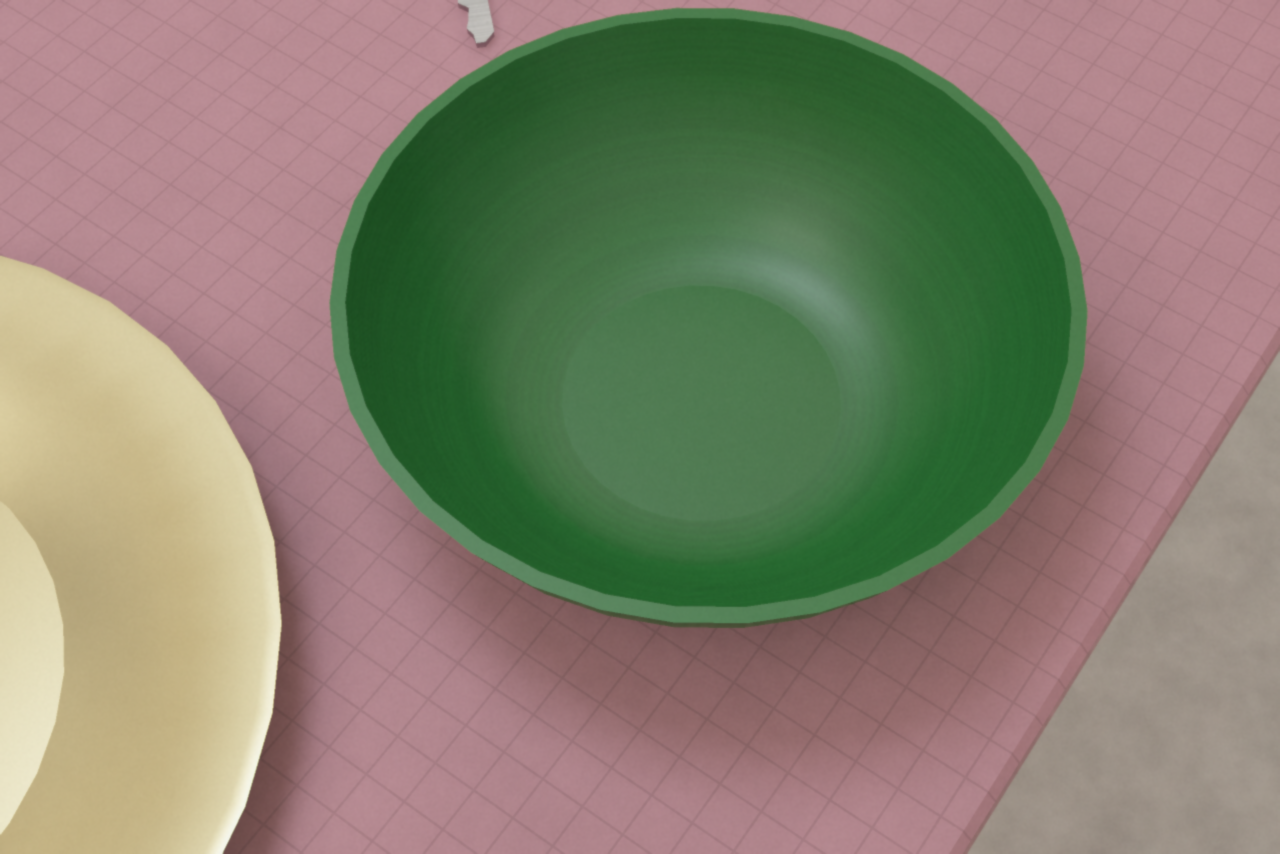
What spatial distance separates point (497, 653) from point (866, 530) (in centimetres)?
7.6

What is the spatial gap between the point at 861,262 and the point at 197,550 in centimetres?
15.2

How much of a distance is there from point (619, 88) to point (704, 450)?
0.081m

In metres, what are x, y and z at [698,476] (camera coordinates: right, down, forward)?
(0.012, 0.010, 0.354)

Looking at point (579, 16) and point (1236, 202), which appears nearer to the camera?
point (1236, 202)

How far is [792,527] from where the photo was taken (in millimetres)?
347

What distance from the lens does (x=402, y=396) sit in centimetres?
33.5

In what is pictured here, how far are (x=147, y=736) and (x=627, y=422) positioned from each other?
4.50 inches

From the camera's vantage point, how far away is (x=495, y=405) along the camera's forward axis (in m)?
0.357

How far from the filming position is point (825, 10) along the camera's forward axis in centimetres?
42.8

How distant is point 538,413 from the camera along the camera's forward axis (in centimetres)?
36.1

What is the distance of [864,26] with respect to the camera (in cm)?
42.5

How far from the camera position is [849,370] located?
36.7 centimetres

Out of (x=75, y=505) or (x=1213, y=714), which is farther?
(x=1213, y=714)

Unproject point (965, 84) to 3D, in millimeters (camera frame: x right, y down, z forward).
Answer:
(79, -83, 415)

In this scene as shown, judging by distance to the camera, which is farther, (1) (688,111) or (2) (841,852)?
(1) (688,111)

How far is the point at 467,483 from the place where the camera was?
33.4 cm
